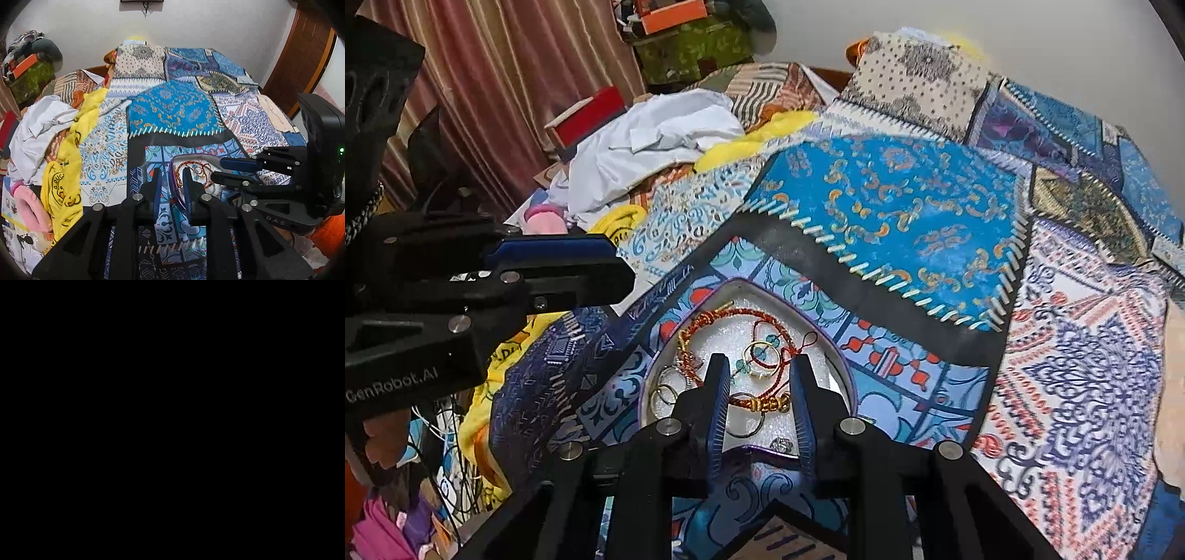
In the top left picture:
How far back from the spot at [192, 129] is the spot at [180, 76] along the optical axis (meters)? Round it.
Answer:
0.28 m
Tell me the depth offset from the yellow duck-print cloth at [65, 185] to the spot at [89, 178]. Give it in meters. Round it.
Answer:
-0.05 m
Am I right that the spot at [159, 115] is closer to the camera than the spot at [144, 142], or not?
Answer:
no
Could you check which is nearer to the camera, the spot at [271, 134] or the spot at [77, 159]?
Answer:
the spot at [271, 134]
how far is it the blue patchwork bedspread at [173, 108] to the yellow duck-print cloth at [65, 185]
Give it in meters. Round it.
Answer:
0.38 m
